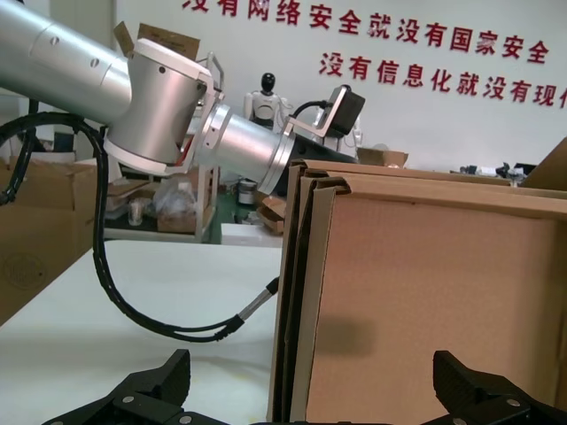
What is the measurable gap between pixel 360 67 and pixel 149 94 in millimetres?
4092

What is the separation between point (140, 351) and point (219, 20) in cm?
407.8

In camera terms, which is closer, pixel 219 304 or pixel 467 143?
pixel 219 304

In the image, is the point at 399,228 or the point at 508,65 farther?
the point at 508,65

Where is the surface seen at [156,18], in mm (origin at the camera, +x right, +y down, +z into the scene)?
(-1387, -2115, 3695)

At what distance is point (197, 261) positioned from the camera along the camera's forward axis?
0.69 meters

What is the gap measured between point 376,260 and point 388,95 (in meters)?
4.28

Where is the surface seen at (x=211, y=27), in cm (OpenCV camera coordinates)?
(-81.0, -204.2, 376.5)

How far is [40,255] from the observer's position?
4.211 ft

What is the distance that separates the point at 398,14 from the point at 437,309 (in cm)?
445.0

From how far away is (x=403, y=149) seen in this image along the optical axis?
165.12 inches

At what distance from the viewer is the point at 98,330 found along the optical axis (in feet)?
1.43

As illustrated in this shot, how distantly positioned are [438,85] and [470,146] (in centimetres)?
84.9

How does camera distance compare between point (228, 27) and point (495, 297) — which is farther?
point (228, 27)

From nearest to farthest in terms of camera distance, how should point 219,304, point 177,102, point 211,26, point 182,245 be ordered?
point 177,102
point 219,304
point 182,245
point 211,26

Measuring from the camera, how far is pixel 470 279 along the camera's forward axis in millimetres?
203

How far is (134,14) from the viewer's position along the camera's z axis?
366.0 centimetres

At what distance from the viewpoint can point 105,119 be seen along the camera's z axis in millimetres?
338

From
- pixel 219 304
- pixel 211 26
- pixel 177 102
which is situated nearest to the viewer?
pixel 177 102

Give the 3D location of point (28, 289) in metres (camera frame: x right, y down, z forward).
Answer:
(-0.977, 0.287, 1.306)

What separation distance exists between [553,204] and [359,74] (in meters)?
4.20

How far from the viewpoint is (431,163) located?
13.877 ft

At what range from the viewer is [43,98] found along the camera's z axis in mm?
329
